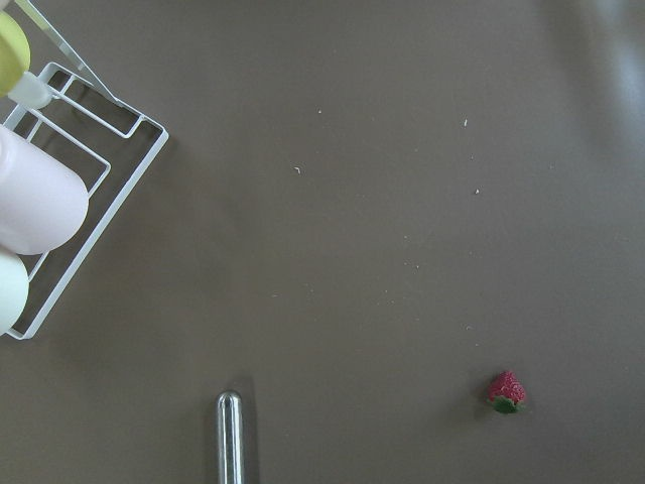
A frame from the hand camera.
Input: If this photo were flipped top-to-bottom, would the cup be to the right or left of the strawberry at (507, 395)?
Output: Left
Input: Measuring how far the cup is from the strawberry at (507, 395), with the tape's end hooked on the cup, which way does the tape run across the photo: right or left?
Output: Right
